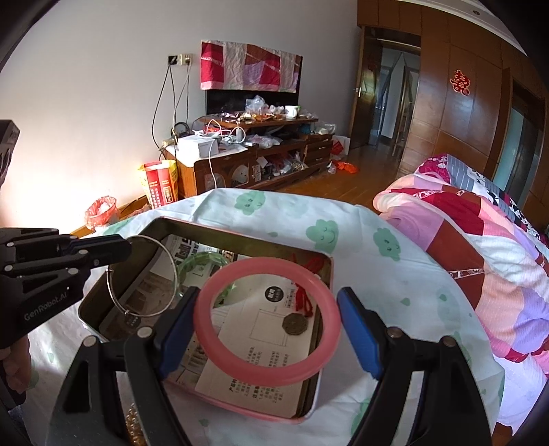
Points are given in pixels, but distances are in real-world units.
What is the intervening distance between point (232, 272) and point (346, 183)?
1952mm

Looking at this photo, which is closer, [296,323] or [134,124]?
[296,323]

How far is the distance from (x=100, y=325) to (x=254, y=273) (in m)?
0.167

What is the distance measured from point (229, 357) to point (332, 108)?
2.716m

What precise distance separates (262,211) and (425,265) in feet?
0.813

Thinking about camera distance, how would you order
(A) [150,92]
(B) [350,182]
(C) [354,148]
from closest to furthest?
(A) [150,92] → (B) [350,182] → (C) [354,148]

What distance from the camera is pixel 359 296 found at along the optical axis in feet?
0.666

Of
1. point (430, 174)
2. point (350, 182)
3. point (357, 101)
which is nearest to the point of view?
point (430, 174)

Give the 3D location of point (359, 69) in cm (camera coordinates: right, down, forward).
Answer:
(125.8, -225.2, 202.4)

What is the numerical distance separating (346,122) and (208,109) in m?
2.155

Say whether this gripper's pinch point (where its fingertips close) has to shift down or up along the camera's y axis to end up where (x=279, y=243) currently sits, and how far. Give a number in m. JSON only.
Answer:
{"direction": "up", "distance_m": 0.027}

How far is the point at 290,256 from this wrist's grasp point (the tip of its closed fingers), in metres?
0.079

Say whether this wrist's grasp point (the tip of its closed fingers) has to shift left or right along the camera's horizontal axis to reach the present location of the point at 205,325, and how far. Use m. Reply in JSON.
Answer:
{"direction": "left", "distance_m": 0.030}

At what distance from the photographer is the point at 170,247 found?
23.3 cm

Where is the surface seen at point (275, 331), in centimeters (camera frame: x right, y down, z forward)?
(0.7, 8.7, 17.3)

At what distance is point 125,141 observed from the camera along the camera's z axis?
101.0 cm

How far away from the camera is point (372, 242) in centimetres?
26.3

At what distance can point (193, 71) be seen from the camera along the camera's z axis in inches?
40.36

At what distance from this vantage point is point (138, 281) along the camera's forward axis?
0.195 meters

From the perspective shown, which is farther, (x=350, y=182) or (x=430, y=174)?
(x=350, y=182)

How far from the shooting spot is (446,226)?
0.363m

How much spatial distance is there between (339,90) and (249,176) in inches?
73.10

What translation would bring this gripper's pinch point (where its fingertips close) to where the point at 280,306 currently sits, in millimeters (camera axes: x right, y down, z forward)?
(11, 33, 64)

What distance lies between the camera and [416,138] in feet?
6.732

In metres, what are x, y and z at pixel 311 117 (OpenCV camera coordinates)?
(0.359, -0.954, 1.507)

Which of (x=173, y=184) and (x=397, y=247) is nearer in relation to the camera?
(x=397, y=247)

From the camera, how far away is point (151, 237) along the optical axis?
0.212 meters
